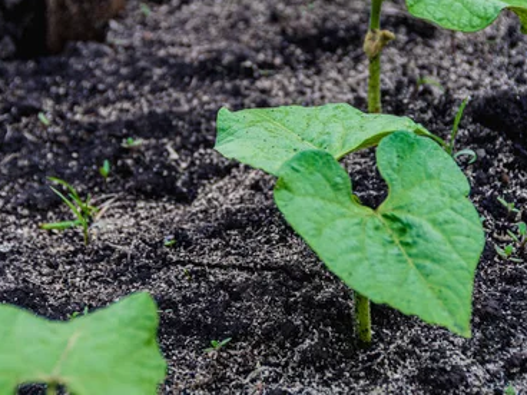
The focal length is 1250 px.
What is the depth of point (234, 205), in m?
0.50
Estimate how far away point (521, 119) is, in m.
0.52
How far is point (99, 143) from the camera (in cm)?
54.7
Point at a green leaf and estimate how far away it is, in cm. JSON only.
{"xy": [301, 132], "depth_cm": 42.9}
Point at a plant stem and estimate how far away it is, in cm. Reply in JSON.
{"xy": [374, 56], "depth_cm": 48.2}
